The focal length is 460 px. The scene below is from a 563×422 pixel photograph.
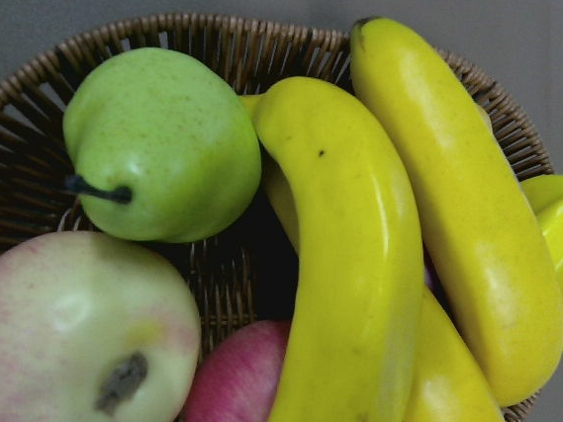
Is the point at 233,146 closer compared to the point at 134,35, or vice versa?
the point at 233,146

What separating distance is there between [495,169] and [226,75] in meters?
0.121

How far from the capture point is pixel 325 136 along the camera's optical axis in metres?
0.147

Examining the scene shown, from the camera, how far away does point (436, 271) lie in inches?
7.07

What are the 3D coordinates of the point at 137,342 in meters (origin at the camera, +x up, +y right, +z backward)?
(-0.041, -0.045, -0.143)

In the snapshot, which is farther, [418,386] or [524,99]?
[524,99]

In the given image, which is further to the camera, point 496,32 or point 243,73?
point 496,32

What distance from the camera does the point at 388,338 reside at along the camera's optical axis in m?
0.128

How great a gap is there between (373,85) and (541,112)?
0.192 metres

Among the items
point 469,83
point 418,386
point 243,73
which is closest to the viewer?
point 418,386

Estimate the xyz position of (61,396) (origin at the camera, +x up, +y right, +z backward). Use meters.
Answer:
(-0.055, -0.065, -0.133)

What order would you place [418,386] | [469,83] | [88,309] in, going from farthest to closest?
1. [469,83]
2. [418,386]
3. [88,309]

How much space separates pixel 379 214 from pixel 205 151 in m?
0.057

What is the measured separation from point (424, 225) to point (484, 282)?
0.094 feet

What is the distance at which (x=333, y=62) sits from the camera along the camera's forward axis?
0.698 ft

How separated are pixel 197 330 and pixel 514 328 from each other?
11.2 centimetres

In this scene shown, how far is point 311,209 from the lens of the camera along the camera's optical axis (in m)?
0.144

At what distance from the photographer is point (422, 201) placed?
171 millimetres

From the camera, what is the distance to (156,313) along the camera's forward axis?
0.485ft

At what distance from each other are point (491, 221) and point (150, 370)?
125 mm

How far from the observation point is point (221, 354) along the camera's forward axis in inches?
6.87

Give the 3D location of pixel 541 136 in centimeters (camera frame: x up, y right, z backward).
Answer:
(5.0, 17.6, -31.1)

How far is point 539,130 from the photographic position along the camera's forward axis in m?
0.310
